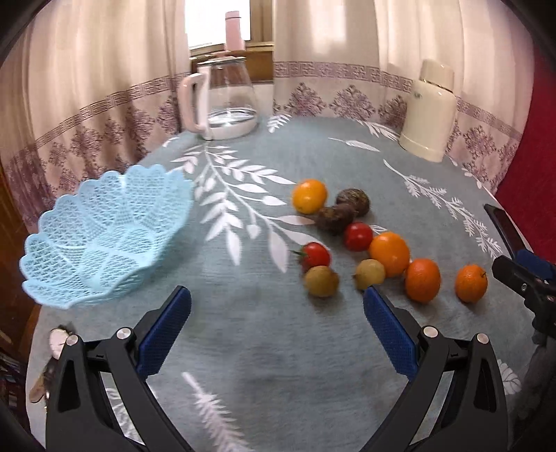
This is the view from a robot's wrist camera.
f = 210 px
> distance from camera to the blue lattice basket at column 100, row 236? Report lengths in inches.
8.1 in
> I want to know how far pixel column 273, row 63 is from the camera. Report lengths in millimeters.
473 mm
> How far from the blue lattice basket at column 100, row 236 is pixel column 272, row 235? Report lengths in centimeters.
22.0 cm
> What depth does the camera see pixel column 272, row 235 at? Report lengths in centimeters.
22.1 cm
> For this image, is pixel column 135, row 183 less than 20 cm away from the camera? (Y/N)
N
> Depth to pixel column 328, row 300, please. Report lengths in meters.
0.164 m
